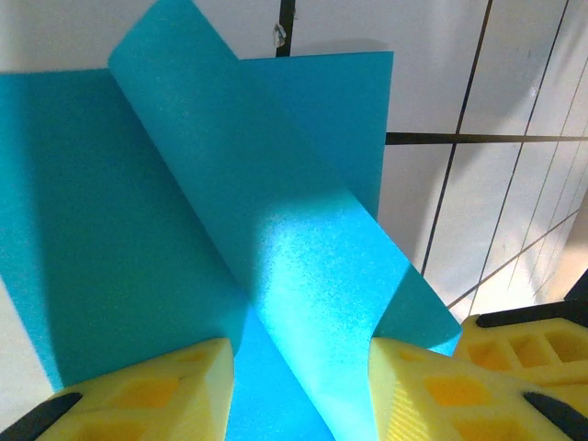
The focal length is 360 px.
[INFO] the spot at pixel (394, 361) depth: 0.08 m.
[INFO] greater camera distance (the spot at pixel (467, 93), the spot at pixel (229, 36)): The spot at pixel (467, 93).
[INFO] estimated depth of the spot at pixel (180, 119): 0.06 m.
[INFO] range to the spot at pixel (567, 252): 0.58 m.
